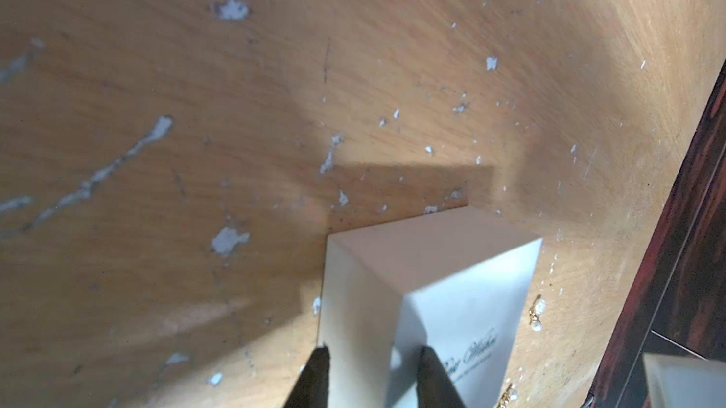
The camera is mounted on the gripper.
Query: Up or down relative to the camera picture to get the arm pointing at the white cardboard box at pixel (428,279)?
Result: Up
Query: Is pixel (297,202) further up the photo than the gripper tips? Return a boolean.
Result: True
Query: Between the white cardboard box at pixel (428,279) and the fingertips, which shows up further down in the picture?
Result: The fingertips
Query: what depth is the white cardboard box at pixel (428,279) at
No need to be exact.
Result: 3 inches
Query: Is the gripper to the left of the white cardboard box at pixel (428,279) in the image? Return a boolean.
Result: True
